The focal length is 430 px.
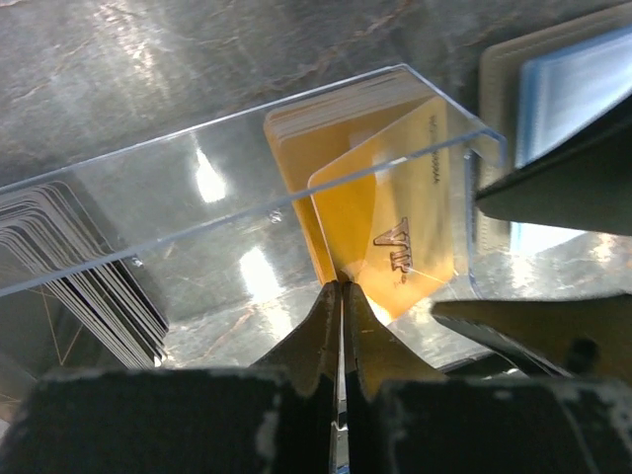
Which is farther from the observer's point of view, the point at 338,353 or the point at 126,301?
the point at 126,301

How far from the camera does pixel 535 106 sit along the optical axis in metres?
0.153

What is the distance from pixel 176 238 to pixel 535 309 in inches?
5.38

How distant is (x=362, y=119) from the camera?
13.4cm

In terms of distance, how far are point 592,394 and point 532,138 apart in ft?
0.506

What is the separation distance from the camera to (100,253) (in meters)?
0.177

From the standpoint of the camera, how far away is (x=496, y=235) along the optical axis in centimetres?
20.8

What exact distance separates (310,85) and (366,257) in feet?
0.212

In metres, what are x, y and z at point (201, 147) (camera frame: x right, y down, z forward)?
(-0.041, -0.033, 0.161)

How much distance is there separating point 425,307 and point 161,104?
17.0 centimetres

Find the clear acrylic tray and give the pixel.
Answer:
(170,197)

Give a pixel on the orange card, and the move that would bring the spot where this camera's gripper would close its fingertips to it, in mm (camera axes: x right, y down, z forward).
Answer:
(398, 248), offset (19, -15, -4)

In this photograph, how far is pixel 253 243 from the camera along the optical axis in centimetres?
19.1

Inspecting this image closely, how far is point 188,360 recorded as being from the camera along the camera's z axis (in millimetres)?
231

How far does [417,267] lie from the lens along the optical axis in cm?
15.3

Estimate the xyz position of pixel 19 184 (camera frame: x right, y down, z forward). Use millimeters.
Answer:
(-103, -19, 157)

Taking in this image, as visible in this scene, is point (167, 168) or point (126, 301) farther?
point (126, 301)

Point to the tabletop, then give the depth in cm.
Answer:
(72, 69), 13.8 cm

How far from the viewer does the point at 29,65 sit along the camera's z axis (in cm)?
13.5
